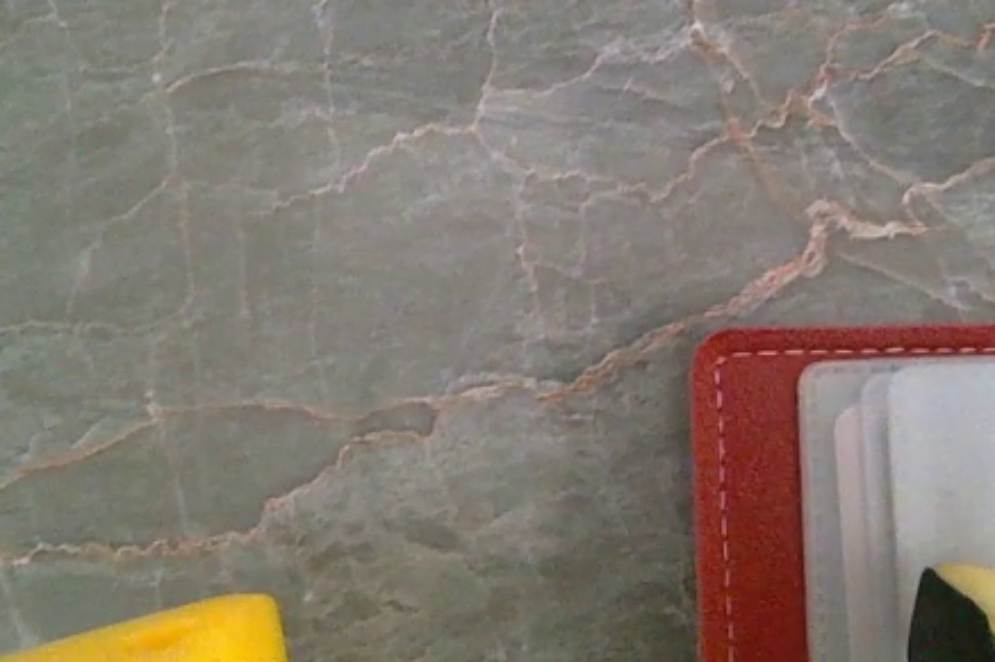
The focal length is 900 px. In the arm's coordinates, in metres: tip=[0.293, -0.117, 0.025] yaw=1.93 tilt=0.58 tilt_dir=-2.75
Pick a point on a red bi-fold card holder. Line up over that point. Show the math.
Red bi-fold card holder: at (747, 371)
Spot straight below the gripper: (598, 585)
Offset right in the picture ≈ 0.018 m
Offset up in the picture ≈ 0.026 m
Picture right, in the arm's axes = (cos(yaw), sin(yaw)) = (cos(1.93), sin(1.93)) = (-0.352, 0.936)
Picture up, in the arm's axes = (-sin(yaw), cos(yaw)) = (-0.936, -0.352)
Move = offset right · picture right + offset up · picture up = 0.018 · (-0.352, 0.936) + 0.026 · (-0.936, -0.352) = (-0.031, 0.008) m
Goal = tip + move = (0.293, -0.117) + (-0.031, 0.008) = (0.262, -0.109) m
Length of the move = √((-0.031)² + 0.008²) = 0.032 m
Lined up to begin with (within 0.02 m)? 0.032 ≥ 0.02, so no
